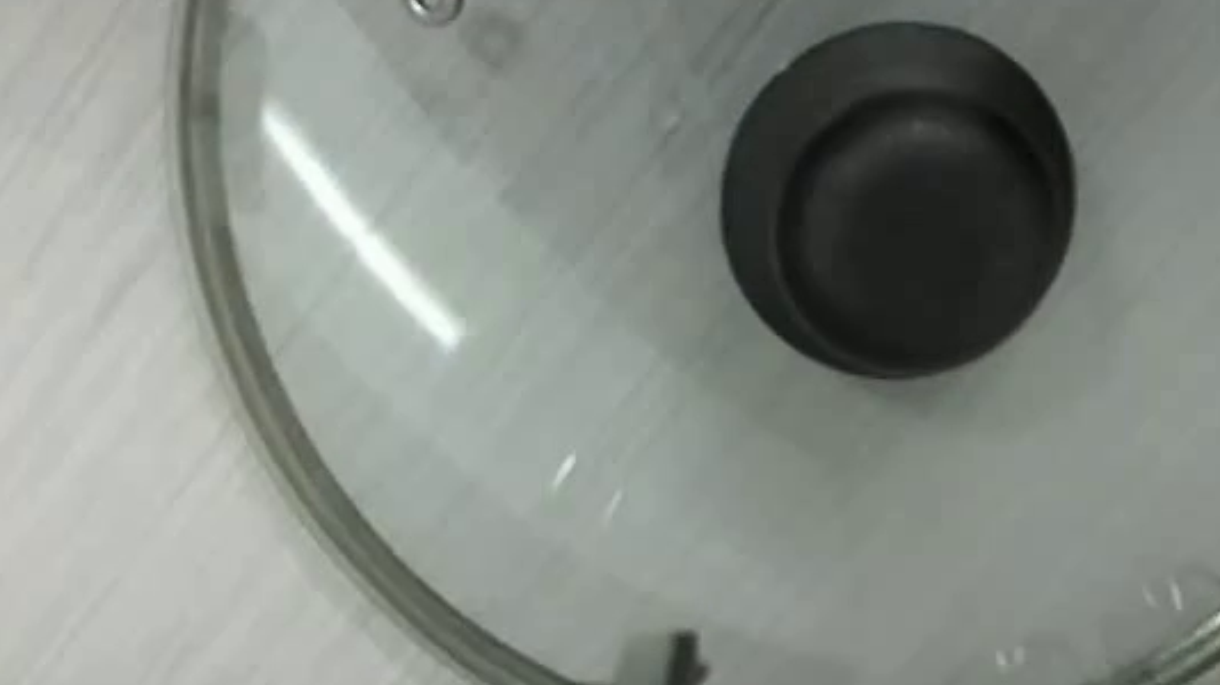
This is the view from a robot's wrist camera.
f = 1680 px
How broad is the black knob at <896, 188>? Round it.
Answer: 6 cm
Using depth, how far is the black knob at <896, 188> from the lid at <867, 62>? Round it.
Answer: 2 cm
How far is the lid from where the picture was taken? Round it.
Answer: 26 cm
What's the depth of the black knob at <896, 188> in this frame? Round it.
Answer: 25 cm
